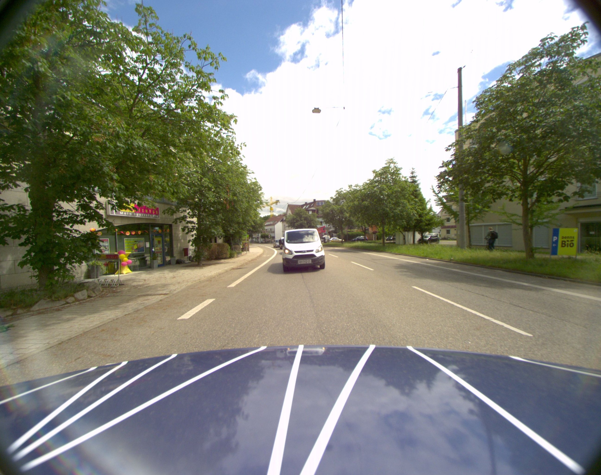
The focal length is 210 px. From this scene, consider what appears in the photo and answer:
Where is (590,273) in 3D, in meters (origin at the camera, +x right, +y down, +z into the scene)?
(9.31, 1.09, 6.79)

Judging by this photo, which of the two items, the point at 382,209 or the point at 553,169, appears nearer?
the point at 553,169

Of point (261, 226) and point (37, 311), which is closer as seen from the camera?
point (37, 311)

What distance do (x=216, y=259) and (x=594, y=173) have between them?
67.7ft

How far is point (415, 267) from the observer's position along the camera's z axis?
35.2 feet

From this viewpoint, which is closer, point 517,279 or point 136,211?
point 136,211

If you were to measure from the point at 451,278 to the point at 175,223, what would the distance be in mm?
14881

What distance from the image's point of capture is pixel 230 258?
19.6 metres

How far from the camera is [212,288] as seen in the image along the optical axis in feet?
26.4

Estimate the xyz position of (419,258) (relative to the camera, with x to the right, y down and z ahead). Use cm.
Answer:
(778, 125, 1396)

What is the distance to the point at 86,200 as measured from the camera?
5863 mm

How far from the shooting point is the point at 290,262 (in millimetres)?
9043

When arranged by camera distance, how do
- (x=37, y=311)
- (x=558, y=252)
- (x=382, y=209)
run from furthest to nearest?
1. (x=382, y=209)
2. (x=558, y=252)
3. (x=37, y=311)

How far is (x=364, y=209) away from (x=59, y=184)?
2174 centimetres

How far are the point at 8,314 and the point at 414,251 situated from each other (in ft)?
64.1

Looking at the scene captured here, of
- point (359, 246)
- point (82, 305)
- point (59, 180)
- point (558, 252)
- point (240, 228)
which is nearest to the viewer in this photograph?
point (59, 180)

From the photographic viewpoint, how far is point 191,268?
546 inches

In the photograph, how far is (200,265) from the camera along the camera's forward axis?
14427 millimetres

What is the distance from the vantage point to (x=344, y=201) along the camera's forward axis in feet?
111

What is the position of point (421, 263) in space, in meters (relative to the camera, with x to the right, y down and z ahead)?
(7.04, 1.36, 12.35)

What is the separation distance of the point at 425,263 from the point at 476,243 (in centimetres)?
1313

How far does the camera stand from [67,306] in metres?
5.92

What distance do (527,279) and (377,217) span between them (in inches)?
611
